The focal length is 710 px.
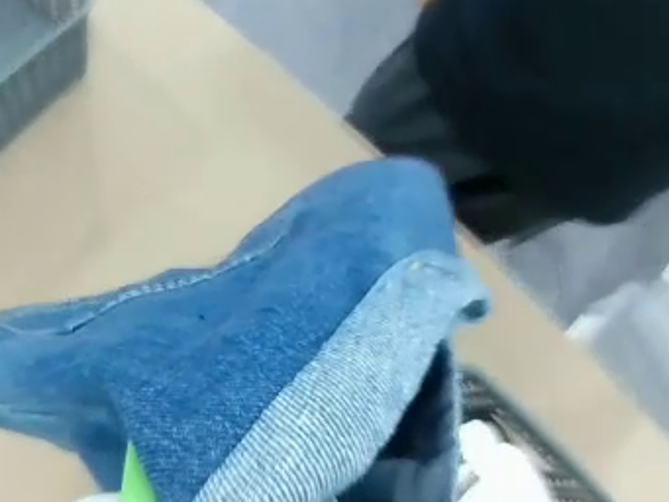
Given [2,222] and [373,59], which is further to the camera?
[373,59]

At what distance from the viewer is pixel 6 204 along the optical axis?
2.018 feet

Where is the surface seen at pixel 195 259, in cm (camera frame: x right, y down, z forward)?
(-12.8, 0.8, 64.6)

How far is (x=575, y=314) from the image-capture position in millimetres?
1753

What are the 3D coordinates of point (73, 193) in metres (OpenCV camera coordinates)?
(-0.243, -0.056, 0.634)

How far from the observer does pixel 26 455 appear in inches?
22.47

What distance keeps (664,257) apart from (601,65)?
4.829 feet

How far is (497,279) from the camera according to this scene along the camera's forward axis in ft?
2.371

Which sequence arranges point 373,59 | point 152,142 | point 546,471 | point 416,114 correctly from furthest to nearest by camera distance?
point 373,59, point 416,114, point 152,142, point 546,471

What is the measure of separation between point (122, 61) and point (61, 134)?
9.8cm

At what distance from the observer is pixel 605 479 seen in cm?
70.8

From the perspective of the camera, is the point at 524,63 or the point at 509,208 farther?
the point at 509,208

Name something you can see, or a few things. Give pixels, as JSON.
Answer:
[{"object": "denim", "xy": [275, 351]}]

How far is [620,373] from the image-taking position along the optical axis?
5.541 ft

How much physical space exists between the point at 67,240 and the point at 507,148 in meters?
0.480

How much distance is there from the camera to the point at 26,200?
62.1 centimetres

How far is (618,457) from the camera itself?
717 mm

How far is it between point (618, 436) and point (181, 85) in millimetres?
593
